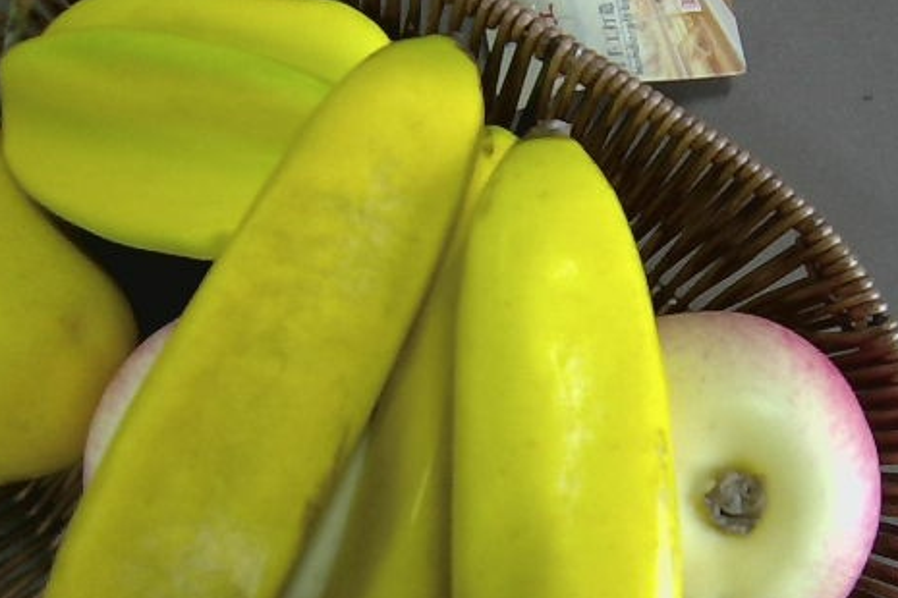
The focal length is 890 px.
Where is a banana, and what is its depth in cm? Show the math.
Location: (186, 533)
Edge pixels: (150, 372), (338, 467)
Size in pixels = sqrt((338 - 150)**2 + (467 - 372)**2) = 211 px
True size ~ 3.5 cm
Depth = focal length * true size / size in pixels = 890 * 3.5 / 211 = 14.8 cm
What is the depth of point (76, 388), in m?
0.208
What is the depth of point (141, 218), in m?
0.200
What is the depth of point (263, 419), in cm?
14.7
